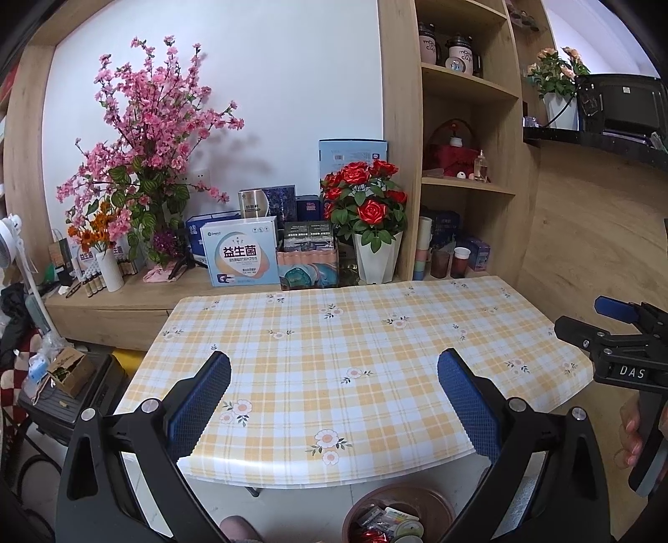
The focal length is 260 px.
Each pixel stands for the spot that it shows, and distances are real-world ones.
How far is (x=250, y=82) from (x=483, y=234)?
1.201 metres

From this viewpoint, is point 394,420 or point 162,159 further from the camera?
point 162,159

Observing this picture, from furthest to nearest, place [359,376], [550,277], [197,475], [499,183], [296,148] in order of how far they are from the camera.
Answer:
[296,148], [499,183], [550,277], [359,376], [197,475]

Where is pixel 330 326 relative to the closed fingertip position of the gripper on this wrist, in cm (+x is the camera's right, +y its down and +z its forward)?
(-0.3, 9.0, 53.0)

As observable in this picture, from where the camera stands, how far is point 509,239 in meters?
0.819

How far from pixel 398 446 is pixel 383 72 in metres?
1.223

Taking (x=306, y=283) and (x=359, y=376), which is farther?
(x=306, y=283)

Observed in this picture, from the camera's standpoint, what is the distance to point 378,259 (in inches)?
33.02

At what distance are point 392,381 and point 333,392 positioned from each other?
0.401ft

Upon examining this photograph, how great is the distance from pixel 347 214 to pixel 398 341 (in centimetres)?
38.4

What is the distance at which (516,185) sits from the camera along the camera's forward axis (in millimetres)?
718

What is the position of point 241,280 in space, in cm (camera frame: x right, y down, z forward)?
(-33.6, 1.2, 90.9)

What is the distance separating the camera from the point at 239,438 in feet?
1.200

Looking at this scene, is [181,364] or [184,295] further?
[184,295]

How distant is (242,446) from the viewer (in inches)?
13.80

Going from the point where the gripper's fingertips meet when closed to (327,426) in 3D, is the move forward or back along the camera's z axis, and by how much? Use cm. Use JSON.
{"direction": "forward", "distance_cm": 26.8}

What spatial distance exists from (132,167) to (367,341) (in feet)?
3.475

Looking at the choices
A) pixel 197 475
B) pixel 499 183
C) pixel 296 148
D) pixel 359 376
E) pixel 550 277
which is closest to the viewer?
pixel 197 475

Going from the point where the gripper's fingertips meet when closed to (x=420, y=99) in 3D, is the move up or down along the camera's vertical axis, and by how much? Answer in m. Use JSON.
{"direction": "up", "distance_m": 0.555}

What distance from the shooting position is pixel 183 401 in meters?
0.071

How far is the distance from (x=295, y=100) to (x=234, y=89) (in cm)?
28.0

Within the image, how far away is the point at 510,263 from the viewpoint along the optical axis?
0.862 metres

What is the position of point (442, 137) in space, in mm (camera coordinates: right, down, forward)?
(465, -590, 896)

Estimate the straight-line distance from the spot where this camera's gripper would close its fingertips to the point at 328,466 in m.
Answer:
0.333

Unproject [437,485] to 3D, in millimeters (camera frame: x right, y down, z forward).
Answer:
(359, 708, 603)

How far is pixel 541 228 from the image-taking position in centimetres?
73.7

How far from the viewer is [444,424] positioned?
38.1cm
